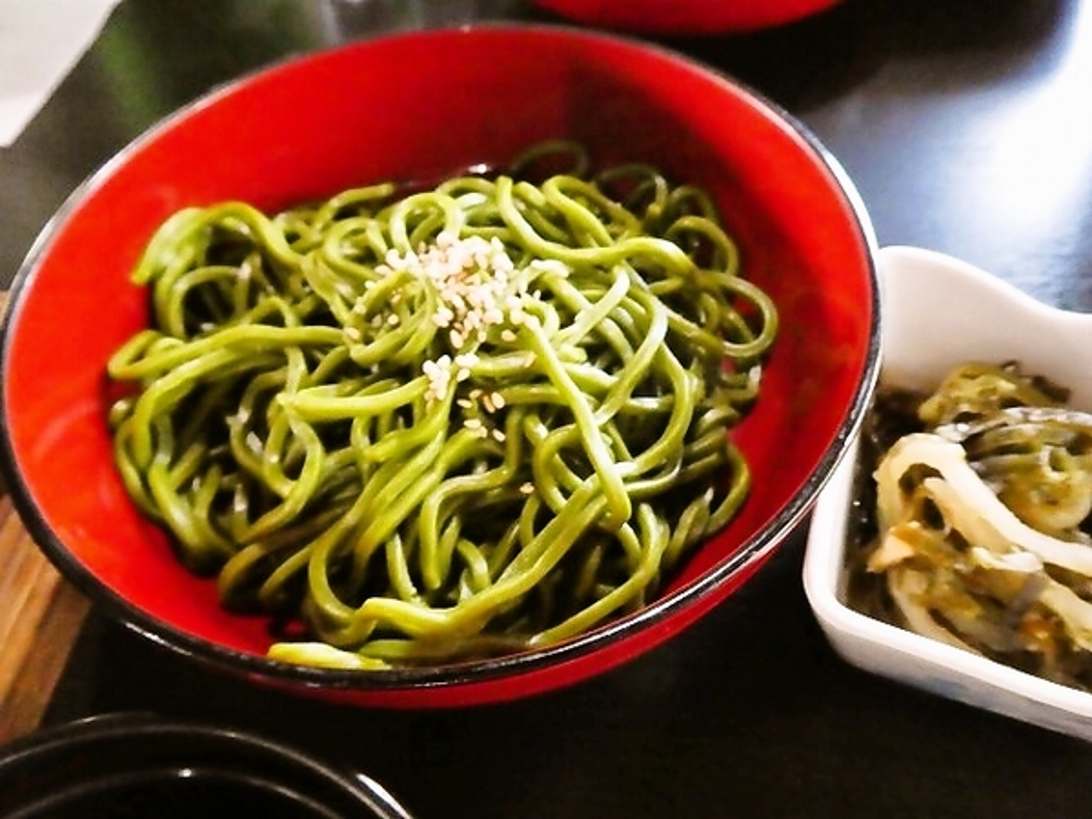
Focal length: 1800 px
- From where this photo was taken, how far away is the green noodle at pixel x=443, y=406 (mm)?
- It's about 319 millimetres away.
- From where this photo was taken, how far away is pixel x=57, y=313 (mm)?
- It's about 334 millimetres away.
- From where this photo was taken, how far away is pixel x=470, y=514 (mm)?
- It's about 321 millimetres away.
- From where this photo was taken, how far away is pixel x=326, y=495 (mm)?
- It's about 324 millimetres away.
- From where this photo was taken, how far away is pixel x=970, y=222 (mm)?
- It's about 387 millimetres away.
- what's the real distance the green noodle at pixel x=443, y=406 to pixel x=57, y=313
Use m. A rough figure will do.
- Roughly 0.08 metres in a straight line.
